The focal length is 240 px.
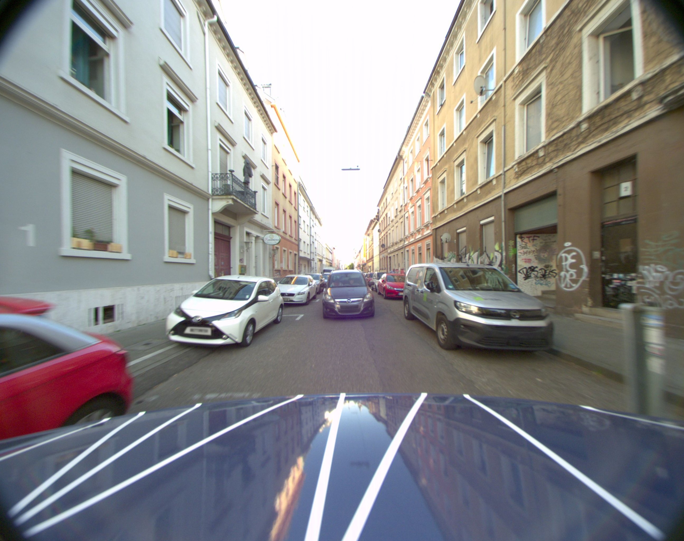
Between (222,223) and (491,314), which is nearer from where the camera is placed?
(491,314)

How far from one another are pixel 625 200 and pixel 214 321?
9471 mm

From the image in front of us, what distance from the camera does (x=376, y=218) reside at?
2112 inches

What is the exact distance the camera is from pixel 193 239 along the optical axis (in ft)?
29.2

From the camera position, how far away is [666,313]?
464cm

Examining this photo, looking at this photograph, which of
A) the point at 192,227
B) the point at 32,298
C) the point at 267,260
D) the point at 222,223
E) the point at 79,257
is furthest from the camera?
the point at 267,260

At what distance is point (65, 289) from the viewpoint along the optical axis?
486 cm

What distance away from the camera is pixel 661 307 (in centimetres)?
471

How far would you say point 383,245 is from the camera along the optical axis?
40.3 m

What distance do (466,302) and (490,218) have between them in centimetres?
768

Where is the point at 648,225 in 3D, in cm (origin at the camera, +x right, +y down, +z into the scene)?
(626, -98, 493)

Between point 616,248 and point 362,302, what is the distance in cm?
655

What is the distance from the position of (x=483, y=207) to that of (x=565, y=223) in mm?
4410

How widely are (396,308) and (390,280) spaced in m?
3.54

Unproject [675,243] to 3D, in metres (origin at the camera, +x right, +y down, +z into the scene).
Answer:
(6.30, -0.57, 4.56)

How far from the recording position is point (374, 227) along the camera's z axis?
2167 inches

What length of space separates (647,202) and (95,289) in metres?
12.0

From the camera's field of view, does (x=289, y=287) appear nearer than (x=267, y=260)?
Yes

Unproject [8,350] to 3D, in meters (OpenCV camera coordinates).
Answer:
(-2.23, 0.51, 1.59)

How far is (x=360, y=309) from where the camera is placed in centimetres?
774

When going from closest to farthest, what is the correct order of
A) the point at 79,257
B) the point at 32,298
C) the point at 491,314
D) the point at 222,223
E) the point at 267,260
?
the point at 491,314 → the point at 32,298 → the point at 79,257 → the point at 222,223 → the point at 267,260

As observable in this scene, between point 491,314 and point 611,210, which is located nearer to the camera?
point 491,314

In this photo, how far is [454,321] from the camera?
14.3 feet
